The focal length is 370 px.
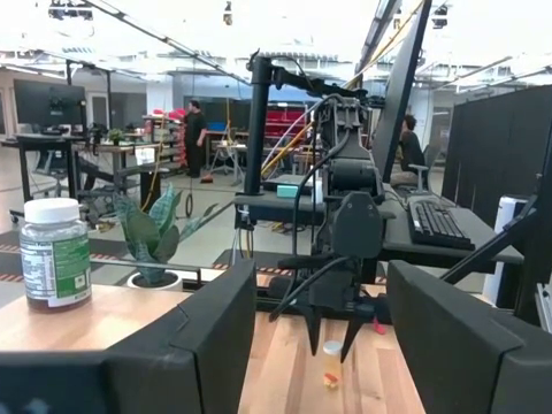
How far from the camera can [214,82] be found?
5576mm

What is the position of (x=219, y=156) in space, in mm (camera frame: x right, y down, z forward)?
(-866, -765, 5759)

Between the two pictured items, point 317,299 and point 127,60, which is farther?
point 127,60

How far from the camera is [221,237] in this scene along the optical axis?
3770mm

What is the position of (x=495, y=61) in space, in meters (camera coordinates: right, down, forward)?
(2.881, -1.913, 4.768)

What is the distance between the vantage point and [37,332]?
1.194 feet

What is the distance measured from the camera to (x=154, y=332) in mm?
65

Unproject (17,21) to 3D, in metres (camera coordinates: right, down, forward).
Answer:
(-3.511, -2.529, 5.177)

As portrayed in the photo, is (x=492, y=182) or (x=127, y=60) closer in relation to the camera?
(x=492, y=182)

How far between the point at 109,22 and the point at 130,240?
225.54 inches

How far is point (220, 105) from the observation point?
18.393ft

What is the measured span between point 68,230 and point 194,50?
18.247 ft

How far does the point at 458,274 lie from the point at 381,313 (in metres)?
0.15

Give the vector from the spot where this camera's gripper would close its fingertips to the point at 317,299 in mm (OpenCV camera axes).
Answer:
(37, 91, 337)

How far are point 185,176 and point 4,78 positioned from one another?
296.5 centimetres

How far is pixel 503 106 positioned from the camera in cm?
378.8

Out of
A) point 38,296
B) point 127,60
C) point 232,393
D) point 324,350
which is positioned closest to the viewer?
point 232,393

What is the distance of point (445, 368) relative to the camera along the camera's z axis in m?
0.07

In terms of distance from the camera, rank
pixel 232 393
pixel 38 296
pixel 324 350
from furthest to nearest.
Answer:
pixel 324 350 → pixel 38 296 → pixel 232 393

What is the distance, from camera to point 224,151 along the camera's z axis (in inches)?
225.16

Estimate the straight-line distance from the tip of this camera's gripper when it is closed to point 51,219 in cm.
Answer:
36.9

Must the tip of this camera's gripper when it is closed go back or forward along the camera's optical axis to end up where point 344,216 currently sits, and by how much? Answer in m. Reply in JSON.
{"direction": "forward", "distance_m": 0.313}

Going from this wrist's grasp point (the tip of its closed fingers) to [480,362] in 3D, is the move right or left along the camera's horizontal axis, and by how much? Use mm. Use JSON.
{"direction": "right", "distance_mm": 20}

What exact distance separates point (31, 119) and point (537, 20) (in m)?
5.79

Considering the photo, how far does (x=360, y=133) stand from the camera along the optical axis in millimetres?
585

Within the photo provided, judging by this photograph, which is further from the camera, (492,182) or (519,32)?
(519,32)
